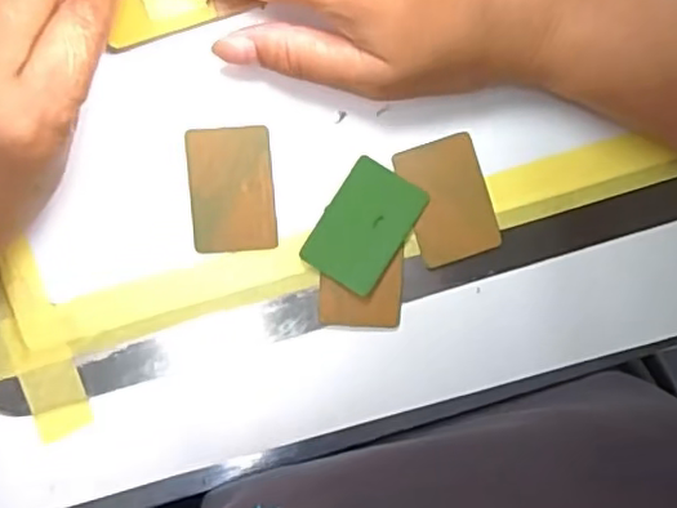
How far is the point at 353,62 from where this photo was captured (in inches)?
10.64

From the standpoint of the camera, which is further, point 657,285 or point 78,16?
point 657,285

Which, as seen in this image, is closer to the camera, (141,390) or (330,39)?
(330,39)

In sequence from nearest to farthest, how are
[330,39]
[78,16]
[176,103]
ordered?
1. [78,16]
2. [330,39]
3. [176,103]

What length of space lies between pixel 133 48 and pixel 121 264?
0.09 meters

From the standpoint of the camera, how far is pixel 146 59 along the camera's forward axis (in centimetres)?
29.7

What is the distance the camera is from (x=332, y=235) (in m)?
0.31

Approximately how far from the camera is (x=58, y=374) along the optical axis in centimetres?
31.4

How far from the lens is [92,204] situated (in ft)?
1.00

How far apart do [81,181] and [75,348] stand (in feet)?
0.23

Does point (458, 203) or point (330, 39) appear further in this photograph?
point (458, 203)

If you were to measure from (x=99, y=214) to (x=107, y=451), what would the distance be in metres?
0.10

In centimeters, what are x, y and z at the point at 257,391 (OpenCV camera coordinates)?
(-3.5, 6.0, 31.5)

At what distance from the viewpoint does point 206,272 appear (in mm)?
309

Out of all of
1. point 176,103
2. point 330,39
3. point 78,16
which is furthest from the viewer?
point 176,103

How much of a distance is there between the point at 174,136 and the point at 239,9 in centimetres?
5.8

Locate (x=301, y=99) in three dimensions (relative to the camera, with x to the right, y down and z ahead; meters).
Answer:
(-0.016, -0.065, 0.303)

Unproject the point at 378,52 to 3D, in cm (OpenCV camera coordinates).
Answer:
(1.5, -7.4, 26.5)

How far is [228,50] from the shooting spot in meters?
0.28

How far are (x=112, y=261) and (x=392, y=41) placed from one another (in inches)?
5.82

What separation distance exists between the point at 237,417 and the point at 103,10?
0.565 feet

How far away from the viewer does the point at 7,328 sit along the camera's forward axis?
0.31 metres

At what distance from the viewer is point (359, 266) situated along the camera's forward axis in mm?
308
